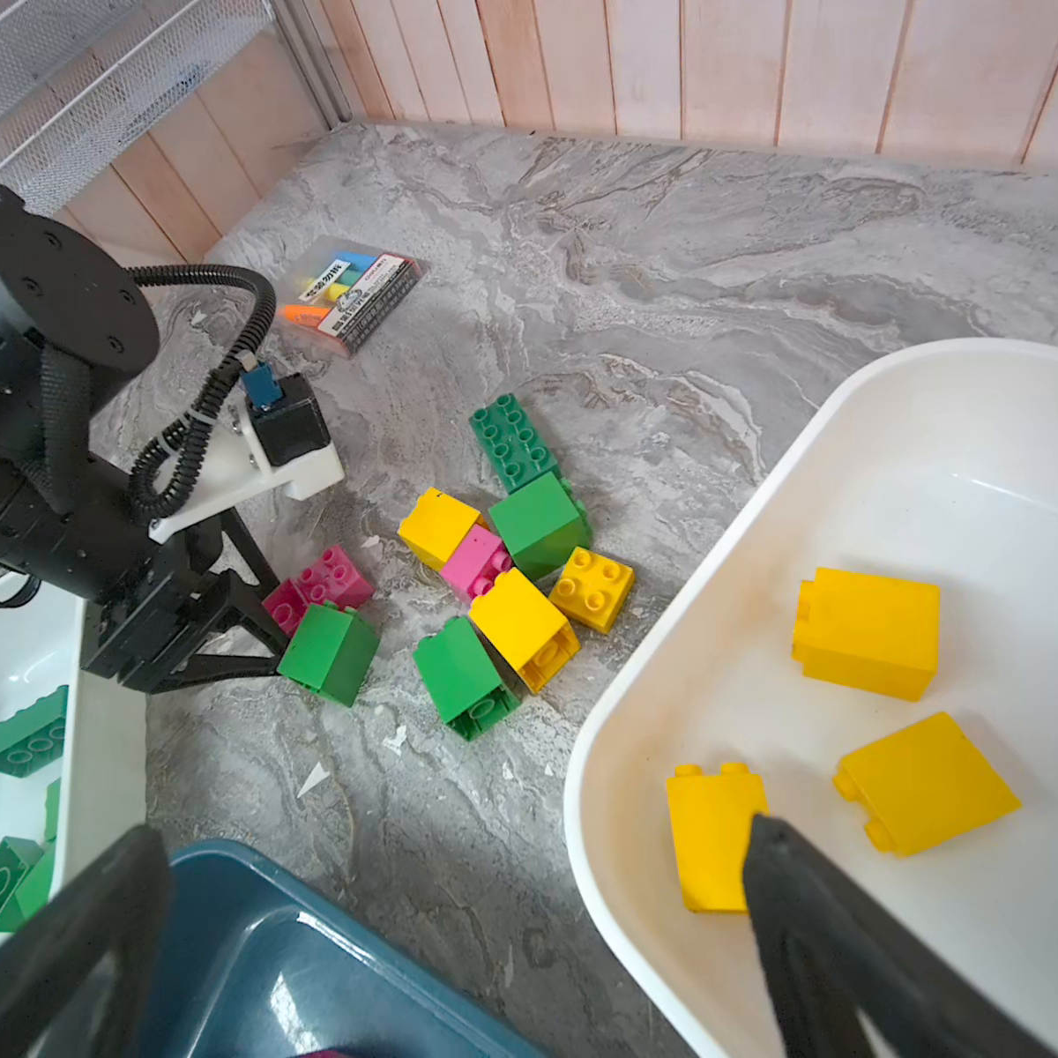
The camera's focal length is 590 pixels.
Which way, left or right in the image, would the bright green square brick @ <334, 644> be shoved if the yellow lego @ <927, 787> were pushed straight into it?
left
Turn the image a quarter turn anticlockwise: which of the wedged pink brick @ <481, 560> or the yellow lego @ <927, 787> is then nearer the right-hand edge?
the yellow lego
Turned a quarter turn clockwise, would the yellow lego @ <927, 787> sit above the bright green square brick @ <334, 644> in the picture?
no
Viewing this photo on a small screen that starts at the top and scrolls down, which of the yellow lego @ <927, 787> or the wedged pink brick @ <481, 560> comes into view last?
the yellow lego
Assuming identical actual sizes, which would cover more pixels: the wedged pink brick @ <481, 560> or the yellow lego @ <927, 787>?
the yellow lego
